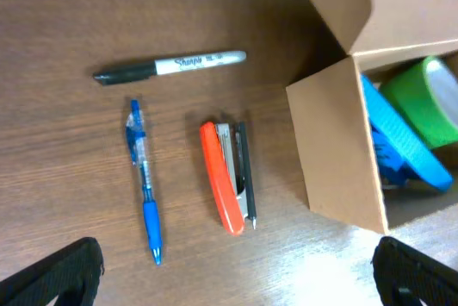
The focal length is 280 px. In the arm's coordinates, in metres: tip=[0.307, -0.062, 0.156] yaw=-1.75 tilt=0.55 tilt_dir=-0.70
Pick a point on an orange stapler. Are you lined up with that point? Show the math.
Orange stapler: at (225, 158)
Going straight down, the gripper lands at: (185, 189)
Error right in the picture ≈ 0.034 m
Error up in the picture ≈ 0.030 m
Picture right, in the arm's axes = (cos(yaw), sin(yaw)) = (cos(-1.75), sin(-1.75)) = (-0.178, -0.984)
Picture up, in the arm's axes = (-sin(yaw), cos(yaw)) = (0.984, -0.178)
Move = error right * picture right + error up * picture up = 0.034 * (-0.178, -0.984) + 0.030 * (0.984, -0.178) = (0.023, -0.039) m
Goal = tip + move = (0.307, -0.062) + (0.023, -0.039) = (0.330, -0.101) m
Distance to move = sqrt(0.023^2 + (-0.039)^2) = 0.045 m
Lined up (within 0.02 m)? 0.045 >= 0.02, so no
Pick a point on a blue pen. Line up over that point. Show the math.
Blue pen: at (135, 134)
Going straight down, the gripper lands at: (185, 189)
Error right in the picture ≈ -0.043 m
Error up in the picture ≈ 0.049 m
Picture right, in the arm's axes = (cos(yaw), sin(yaw)) = (cos(-1.75), sin(-1.75)) = (-0.178, -0.984)
Picture up, in the arm's axes = (-sin(yaw), cos(yaw)) = (0.984, -0.178)
Move = error right * picture right + error up * picture up = -0.043 * (-0.178, -0.984) + 0.049 * (0.984, -0.178) = (0.056, 0.034) m
Goal = tip + move = (0.307, -0.062) + (0.056, 0.034) = (0.363, -0.028) m
Distance to move = sqrt(0.056^2 + 0.034^2) = 0.066 m
Already lined up (within 0.02 m)? 0.066 >= 0.02, so no
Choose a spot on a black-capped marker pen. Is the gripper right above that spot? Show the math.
Black-capped marker pen: at (133, 72)
Going straight down, the gripper lands at: (185, 189)
Error right in the picture ≈ -0.046 m
Error up in the picture ≈ 0.101 m
Picture right, in the arm's axes = (cos(yaw), sin(yaw)) = (cos(-1.75), sin(-1.75)) = (-0.178, -0.984)
Picture up, in the arm's axes = (-sin(yaw), cos(yaw)) = (0.984, -0.178)
Move = error right * picture right + error up * picture up = -0.046 * (-0.178, -0.984) + 0.101 * (0.984, -0.178) = (0.108, 0.027) m
Goal = tip + move = (0.307, -0.062) + (0.108, 0.027) = (0.415, -0.035) m
Distance to move = sqrt(0.108^2 + 0.027^2) = 0.111 m
Lined up (within 0.02 m)? 0.111 >= 0.02, so no
